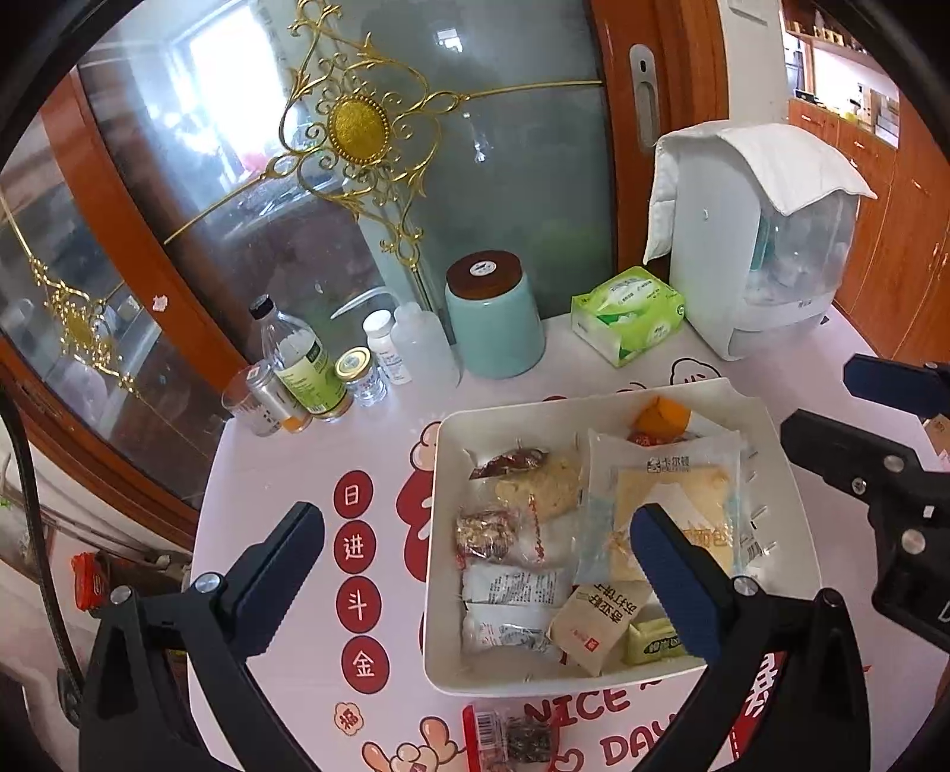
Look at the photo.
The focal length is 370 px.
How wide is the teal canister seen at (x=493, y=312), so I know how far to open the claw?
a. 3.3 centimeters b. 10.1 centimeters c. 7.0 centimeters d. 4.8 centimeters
b.
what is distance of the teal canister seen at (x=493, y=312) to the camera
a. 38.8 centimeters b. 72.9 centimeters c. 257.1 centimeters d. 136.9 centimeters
a.
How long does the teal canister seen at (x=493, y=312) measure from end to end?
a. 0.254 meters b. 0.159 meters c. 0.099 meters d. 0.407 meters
b.
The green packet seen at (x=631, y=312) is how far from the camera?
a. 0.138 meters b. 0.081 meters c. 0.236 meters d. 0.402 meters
d.
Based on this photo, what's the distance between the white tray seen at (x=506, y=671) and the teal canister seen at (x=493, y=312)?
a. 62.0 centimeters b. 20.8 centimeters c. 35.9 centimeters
c.
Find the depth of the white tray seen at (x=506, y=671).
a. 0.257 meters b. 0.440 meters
a.
